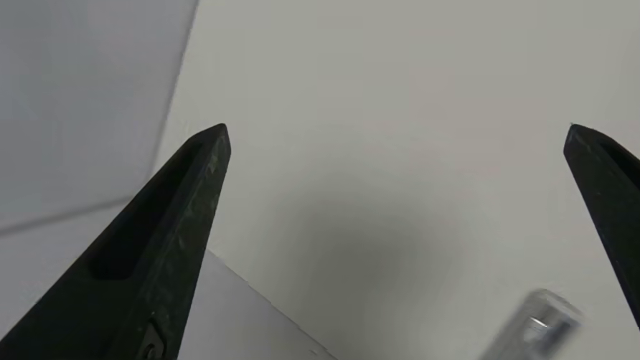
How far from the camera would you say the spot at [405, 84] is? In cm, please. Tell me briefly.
Approximately 37.4 cm.

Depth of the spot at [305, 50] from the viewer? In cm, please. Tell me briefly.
Close to 42.2 cm.

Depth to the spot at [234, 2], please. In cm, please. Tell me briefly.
Its depth is about 46.0 cm.

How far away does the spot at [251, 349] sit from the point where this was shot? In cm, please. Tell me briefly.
45.0 cm, roughly.

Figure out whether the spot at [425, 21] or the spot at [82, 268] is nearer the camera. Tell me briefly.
The spot at [82, 268].

